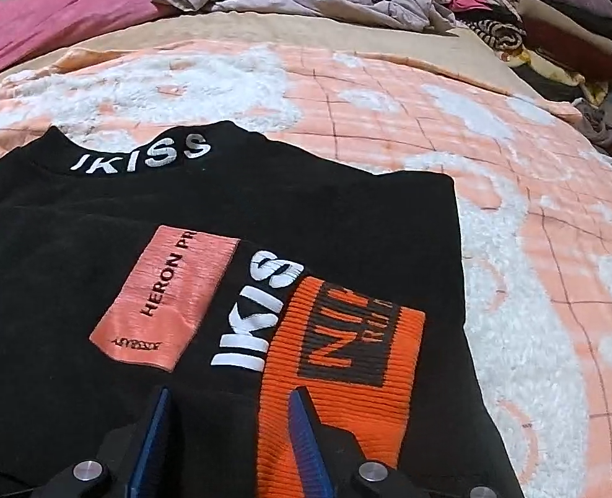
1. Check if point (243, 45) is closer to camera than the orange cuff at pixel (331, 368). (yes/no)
no
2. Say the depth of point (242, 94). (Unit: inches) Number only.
13.2
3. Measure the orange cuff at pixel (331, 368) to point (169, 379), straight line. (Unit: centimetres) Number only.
5.5
